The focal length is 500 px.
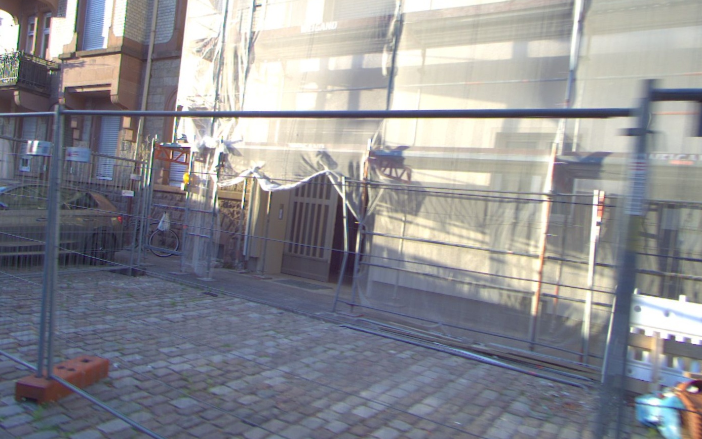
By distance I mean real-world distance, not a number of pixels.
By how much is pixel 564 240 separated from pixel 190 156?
7.46 metres

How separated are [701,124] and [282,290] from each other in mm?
7858

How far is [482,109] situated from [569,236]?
6.33 meters

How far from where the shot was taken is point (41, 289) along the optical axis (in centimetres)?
683

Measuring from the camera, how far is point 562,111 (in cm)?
184

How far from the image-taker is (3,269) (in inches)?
313

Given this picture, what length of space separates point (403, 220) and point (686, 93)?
759 cm

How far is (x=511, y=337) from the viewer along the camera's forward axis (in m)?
6.92

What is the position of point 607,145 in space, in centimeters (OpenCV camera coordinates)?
(375, -103, 743)

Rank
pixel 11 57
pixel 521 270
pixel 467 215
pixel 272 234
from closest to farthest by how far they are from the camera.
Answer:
pixel 521 270, pixel 467 215, pixel 272 234, pixel 11 57

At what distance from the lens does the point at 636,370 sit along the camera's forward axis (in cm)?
518

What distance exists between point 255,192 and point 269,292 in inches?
110

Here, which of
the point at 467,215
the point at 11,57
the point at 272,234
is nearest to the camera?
the point at 467,215

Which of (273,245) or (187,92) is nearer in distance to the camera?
(187,92)

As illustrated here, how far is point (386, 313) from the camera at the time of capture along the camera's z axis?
732cm

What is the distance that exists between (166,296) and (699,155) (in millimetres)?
7713

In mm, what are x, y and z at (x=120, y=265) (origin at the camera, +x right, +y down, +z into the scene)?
(-4069, 773, 8702)

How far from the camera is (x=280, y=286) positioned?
9228mm

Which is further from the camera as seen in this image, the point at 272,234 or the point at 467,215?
the point at 272,234

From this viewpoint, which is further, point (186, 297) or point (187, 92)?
point (187, 92)

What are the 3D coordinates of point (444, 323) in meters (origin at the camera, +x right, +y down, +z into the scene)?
(1.24, 1.33, 6.62)

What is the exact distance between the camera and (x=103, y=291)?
23.5ft

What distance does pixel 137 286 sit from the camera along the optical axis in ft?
25.7
